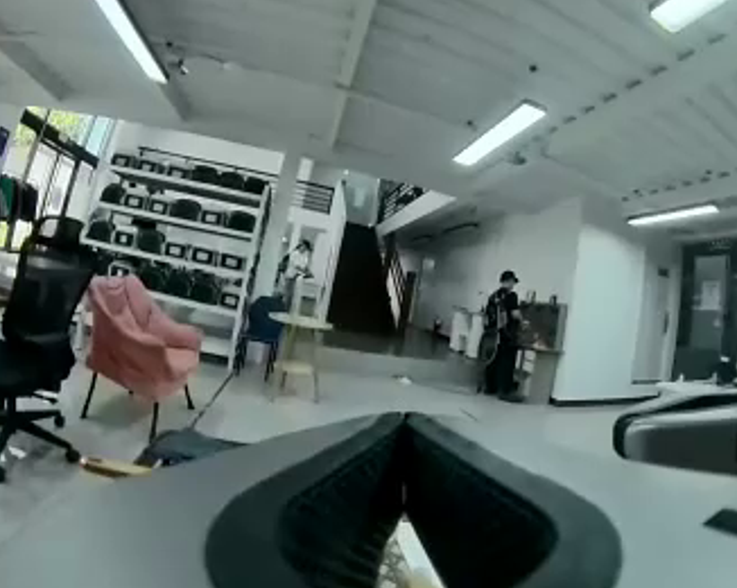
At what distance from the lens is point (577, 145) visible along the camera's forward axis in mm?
2876

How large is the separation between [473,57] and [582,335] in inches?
141.53

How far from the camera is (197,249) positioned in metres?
3.533

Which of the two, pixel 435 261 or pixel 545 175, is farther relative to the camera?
pixel 435 261

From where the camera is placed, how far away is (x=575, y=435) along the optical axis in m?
2.918

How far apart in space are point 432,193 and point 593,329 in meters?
3.099

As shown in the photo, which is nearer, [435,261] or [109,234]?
[109,234]

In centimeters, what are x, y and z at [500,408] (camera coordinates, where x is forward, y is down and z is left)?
(368.7, 133.7, -148.1)

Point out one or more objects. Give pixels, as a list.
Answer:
- pink chair (141, 333)

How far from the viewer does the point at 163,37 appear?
2301 mm

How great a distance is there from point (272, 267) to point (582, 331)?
398.1 cm

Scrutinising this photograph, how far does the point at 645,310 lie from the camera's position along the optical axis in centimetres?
419.1

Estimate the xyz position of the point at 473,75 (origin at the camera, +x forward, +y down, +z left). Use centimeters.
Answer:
(227.3, -171.3, -81.1)

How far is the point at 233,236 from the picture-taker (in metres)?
3.619

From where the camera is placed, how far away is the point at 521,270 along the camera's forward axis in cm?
482.5

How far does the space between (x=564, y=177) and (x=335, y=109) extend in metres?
2.843

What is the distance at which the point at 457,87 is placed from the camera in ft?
8.060

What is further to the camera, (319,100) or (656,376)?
(656,376)
